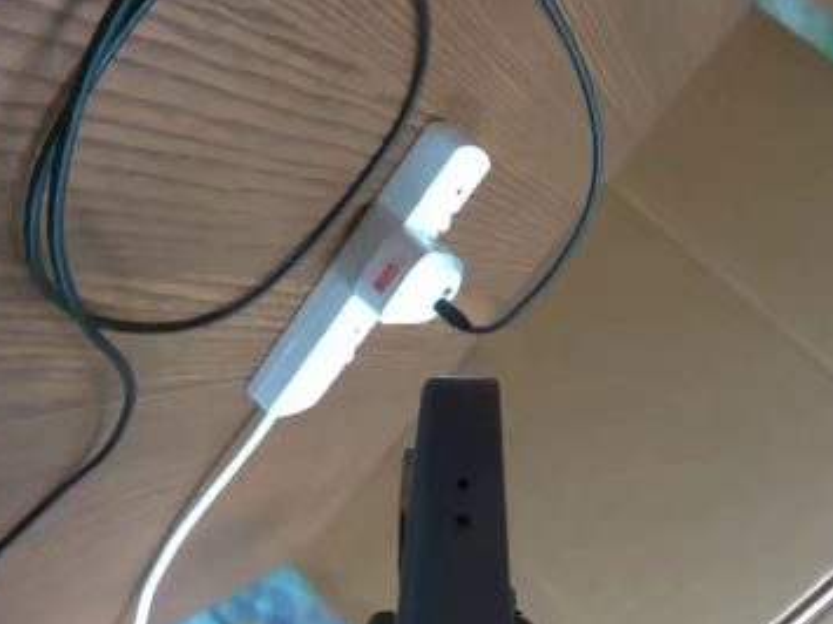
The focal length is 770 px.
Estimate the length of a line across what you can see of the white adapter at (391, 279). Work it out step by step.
True span ≈ 20.4 cm
Edge pixels: (300, 412), (480, 152)
Span in the image = √((480 − 300)² + (412 − 152)²) = 316 px
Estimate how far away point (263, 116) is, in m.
0.311
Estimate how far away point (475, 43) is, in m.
0.394
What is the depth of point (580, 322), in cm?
80.5
